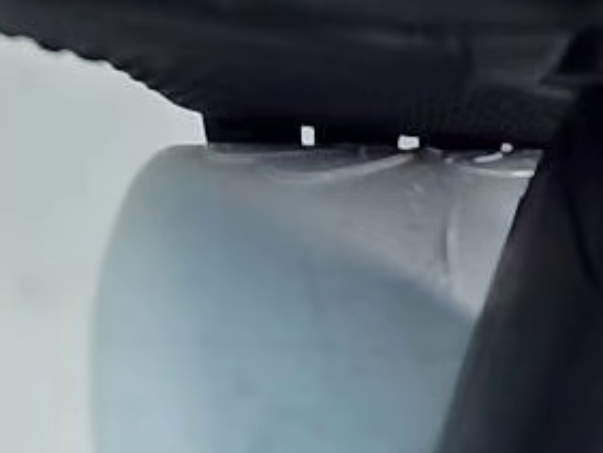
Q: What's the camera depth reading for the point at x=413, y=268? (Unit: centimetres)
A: About 8.1 cm.
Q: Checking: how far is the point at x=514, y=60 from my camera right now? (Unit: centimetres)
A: About 6.0 cm.
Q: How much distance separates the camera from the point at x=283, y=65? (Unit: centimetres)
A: About 6.8 cm.
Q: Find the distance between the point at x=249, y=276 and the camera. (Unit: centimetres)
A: About 8.7 cm.
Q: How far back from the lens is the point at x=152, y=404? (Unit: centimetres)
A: About 8.7 cm.
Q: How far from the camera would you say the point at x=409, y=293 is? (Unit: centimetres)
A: About 8.1 cm.
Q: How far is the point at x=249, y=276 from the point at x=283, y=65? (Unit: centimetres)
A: About 3.0 cm.
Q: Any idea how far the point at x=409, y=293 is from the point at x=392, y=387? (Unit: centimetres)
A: About 1.2 cm.
